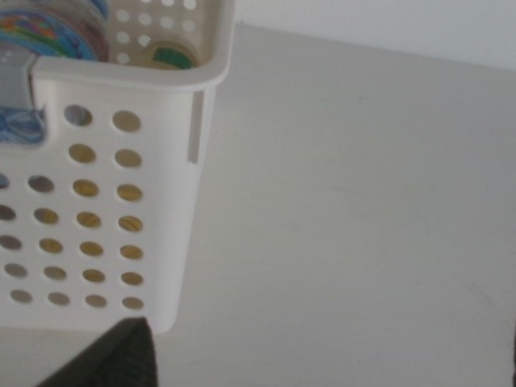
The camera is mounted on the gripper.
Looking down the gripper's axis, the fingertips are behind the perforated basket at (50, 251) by 12.4 centimetres.
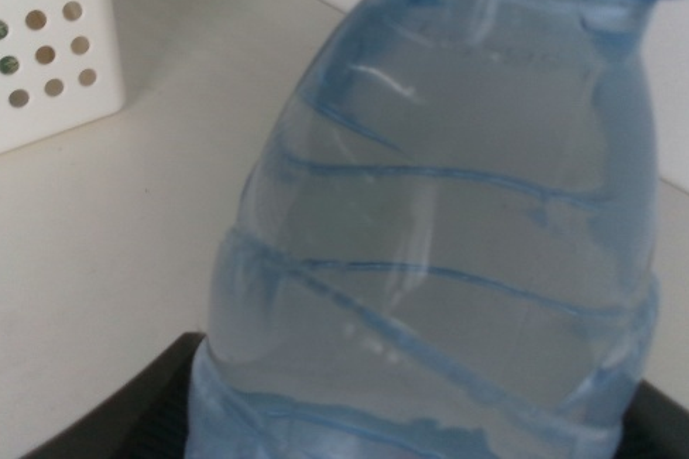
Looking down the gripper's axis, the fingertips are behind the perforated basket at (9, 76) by 18.5 centimetres.
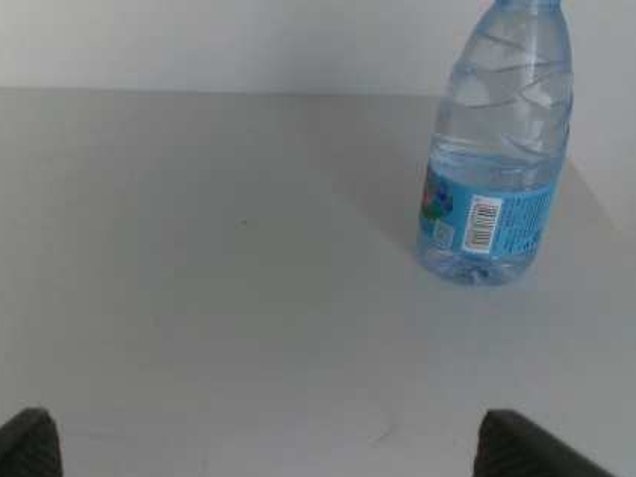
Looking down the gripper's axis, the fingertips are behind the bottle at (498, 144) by 23.3 centimetres.
